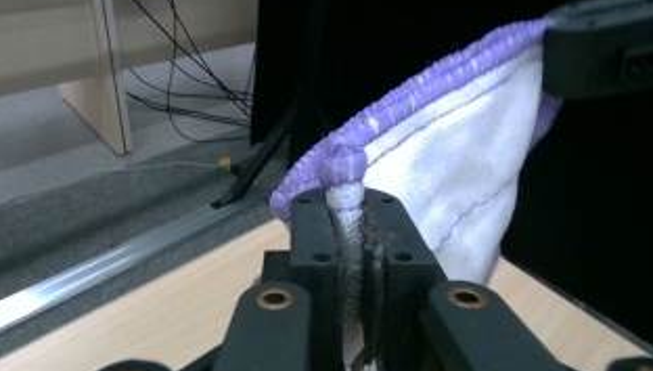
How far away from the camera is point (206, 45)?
1674 millimetres

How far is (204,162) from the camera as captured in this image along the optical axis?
167.9 cm

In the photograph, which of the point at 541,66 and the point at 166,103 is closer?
the point at 541,66

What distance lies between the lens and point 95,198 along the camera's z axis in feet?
4.72

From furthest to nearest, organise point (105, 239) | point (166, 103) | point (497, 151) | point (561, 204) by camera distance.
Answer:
1. point (166, 103)
2. point (105, 239)
3. point (561, 204)
4. point (497, 151)

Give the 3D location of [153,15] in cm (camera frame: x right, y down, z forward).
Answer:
(-56.9, -55.7, 147.2)

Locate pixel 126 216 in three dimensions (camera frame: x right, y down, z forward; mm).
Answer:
(-630, 99, 1399)

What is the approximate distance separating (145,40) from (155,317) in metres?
1.31

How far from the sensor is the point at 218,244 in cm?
136.5

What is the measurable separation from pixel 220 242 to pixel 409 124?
1.30 m

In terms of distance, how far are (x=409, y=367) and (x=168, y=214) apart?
4.765 feet

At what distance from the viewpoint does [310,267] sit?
77mm

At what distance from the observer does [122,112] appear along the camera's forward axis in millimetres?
1555

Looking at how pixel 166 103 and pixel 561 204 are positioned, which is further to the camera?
pixel 166 103

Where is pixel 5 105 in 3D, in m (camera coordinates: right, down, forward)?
(-1.310, -0.325, 1.785)

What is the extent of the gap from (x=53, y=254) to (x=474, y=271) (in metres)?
1.38

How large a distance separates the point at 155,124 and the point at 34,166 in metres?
0.48

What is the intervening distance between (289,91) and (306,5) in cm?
28.7

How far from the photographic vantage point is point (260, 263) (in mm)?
501

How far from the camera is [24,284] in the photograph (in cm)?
114.7

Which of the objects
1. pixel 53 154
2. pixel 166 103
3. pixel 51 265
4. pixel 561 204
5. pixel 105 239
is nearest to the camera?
pixel 561 204

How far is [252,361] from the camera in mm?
56

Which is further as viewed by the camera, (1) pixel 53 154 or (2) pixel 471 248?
(1) pixel 53 154
